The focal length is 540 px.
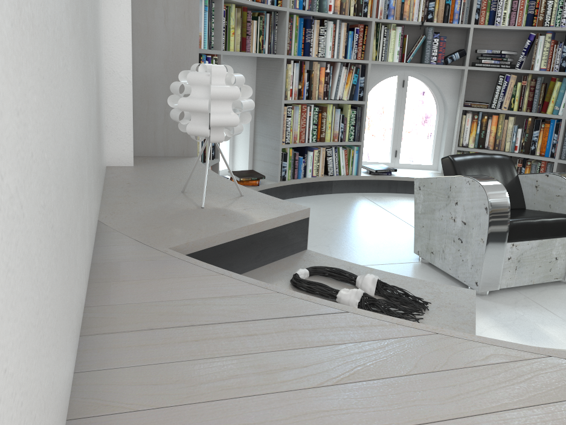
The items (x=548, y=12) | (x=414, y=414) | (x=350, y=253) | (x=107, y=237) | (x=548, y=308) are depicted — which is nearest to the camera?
(x=414, y=414)

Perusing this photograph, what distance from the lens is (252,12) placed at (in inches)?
174

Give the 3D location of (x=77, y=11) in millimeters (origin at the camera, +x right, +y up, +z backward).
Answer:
(-444, 435, -1153)

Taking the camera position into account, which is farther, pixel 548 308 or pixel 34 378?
pixel 548 308

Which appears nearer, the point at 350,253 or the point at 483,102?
the point at 350,253

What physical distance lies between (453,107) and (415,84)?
27107 millimetres

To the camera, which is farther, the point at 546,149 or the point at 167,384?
the point at 546,149

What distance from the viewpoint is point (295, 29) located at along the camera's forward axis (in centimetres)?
460

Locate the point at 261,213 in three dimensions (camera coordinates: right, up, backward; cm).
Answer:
(-8, 0, -198)

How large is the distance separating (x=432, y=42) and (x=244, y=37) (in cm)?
192

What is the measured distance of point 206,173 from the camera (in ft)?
6.69

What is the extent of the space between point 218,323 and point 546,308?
243 cm

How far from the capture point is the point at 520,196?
139 inches

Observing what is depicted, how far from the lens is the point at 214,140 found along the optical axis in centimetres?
202

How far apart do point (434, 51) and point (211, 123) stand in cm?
372

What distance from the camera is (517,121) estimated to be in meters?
5.23

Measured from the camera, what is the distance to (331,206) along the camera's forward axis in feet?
15.7

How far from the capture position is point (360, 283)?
178 centimetres

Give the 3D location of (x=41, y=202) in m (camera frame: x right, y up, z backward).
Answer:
(-0.28, 0.01, -0.64)

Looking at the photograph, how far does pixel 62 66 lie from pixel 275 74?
12.7 feet

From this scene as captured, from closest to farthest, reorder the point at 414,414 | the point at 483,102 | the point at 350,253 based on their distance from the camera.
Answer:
the point at 414,414
the point at 350,253
the point at 483,102

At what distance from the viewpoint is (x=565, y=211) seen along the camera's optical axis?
10.6ft

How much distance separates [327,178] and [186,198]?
10.3 ft
